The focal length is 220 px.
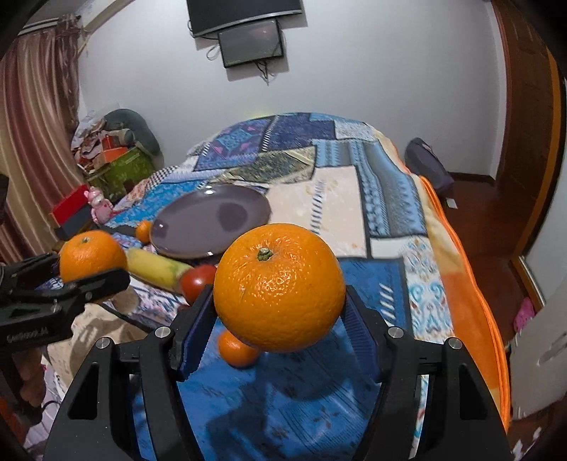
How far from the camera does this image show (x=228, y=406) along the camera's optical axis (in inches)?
5.19

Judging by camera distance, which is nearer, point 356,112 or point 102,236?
point 102,236

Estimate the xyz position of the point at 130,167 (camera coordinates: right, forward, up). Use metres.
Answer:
(-1.131, 1.354, 0.529)

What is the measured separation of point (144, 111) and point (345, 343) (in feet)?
6.51

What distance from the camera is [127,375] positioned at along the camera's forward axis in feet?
0.20

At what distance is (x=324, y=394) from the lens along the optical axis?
5.34 inches

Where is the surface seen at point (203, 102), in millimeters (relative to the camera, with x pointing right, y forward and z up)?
(-537, 1316, 970)

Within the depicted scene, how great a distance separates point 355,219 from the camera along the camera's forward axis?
0.28m

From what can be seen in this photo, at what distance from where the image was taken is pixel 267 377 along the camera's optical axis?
0.15 metres

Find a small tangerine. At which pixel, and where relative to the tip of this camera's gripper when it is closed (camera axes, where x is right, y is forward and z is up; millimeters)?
(237,349), offset (-33, 28, -55)

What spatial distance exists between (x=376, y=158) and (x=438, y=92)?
4.601 feet

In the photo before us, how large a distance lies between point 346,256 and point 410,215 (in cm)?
11.0

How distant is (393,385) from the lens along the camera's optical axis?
0.05 metres

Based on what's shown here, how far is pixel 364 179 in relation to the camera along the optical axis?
321mm

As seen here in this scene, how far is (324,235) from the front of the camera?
274 millimetres

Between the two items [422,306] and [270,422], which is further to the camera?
[422,306]

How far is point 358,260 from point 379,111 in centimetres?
148.4

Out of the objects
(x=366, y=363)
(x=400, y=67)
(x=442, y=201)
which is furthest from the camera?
(x=442, y=201)
